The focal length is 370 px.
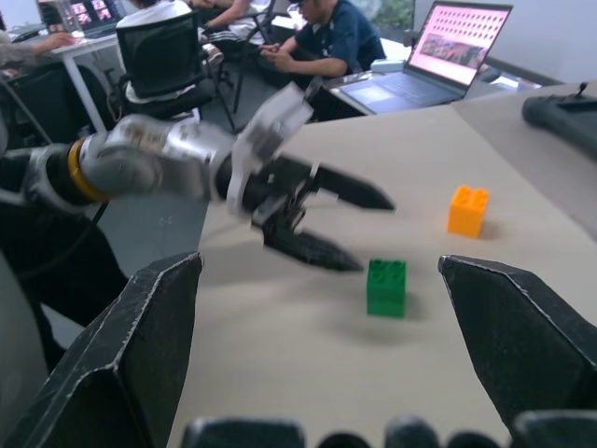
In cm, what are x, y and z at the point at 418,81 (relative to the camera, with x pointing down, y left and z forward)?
(-42.3, -36.0, 108.1)

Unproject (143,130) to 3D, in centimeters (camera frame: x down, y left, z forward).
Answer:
(-8.8, 14.0, 33.7)

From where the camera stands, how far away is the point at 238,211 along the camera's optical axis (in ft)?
1.03

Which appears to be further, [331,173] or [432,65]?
[432,65]

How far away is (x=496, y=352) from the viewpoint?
0.08 metres

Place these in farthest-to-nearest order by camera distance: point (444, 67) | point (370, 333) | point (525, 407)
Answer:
point (444, 67)
point (370, 333)
point (525, 407)

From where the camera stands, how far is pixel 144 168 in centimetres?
33.2

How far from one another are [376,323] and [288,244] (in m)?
0.10

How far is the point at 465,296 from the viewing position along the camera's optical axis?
9.1cm

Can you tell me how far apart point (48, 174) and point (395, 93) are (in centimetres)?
91.9

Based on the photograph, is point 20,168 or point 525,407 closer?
point 525,407

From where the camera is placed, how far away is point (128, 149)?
0.33m

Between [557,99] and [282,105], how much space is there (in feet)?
1.44

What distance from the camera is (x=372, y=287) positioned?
0.927 feet

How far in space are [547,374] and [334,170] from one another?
0.27 metres

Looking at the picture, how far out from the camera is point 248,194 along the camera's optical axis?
0.30m

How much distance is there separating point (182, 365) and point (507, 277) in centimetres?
7.1

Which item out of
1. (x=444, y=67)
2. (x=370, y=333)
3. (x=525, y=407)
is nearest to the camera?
(x=525, y=407)

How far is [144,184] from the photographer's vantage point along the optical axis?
338 mm

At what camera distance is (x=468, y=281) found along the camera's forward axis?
0.09m

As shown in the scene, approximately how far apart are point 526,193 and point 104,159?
0.43 metres

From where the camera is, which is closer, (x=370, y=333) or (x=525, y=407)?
(x=525, y=407)

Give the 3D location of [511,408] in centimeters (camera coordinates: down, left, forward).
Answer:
(3.7, -4.4, 7.5)
